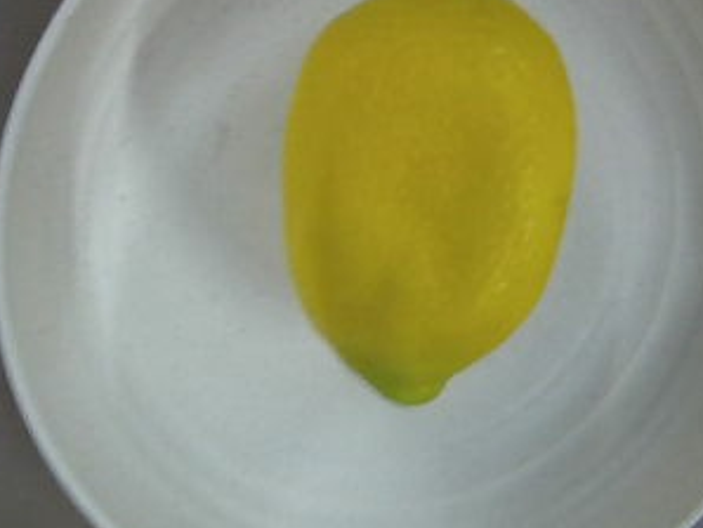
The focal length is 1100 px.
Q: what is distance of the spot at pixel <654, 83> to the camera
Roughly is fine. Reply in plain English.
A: 28 cm, roughly.
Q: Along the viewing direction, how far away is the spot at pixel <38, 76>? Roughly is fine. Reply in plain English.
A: 23 cm or so.
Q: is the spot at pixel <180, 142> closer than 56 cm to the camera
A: yes
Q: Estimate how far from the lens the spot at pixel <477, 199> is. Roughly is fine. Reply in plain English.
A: 21 cm.
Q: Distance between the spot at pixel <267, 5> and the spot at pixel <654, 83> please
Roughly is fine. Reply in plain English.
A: I'd say 10 cm.
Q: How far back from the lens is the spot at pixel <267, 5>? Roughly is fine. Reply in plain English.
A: That's 26 cm.
